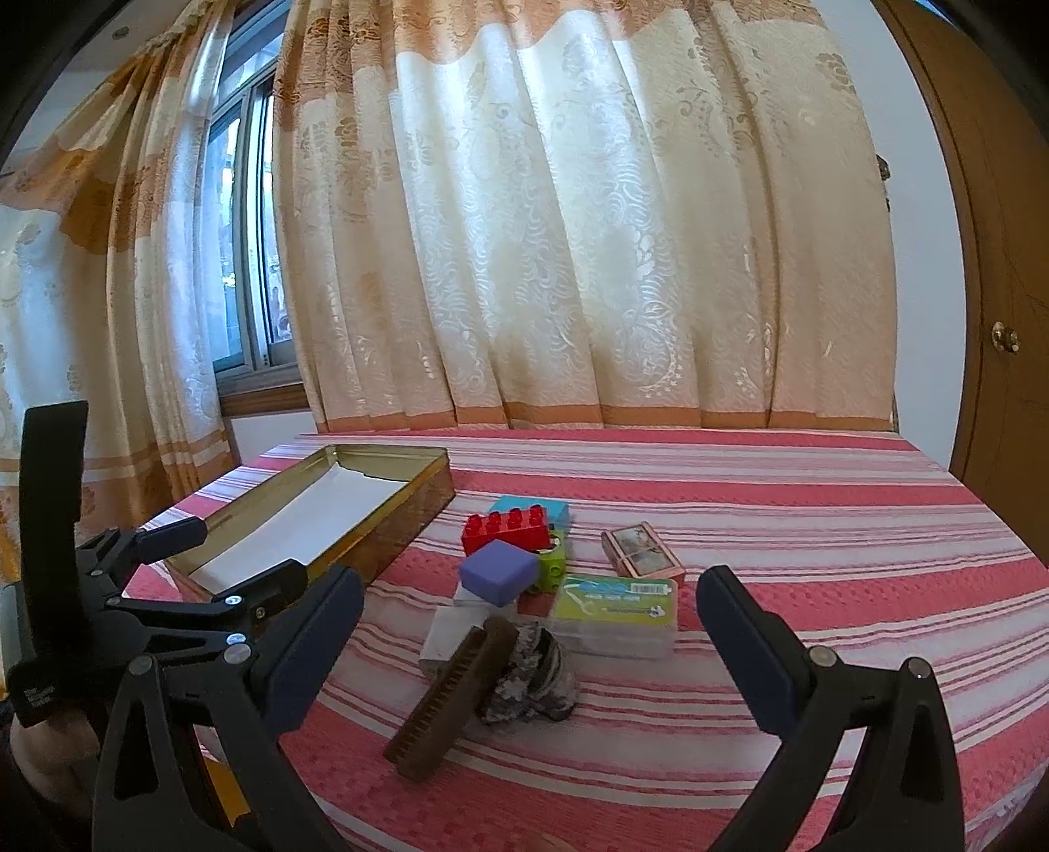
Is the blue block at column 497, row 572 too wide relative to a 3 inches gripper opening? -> Nope.
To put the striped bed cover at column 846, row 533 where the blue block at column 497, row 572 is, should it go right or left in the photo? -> Left.
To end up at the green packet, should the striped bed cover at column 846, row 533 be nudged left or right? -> Left.
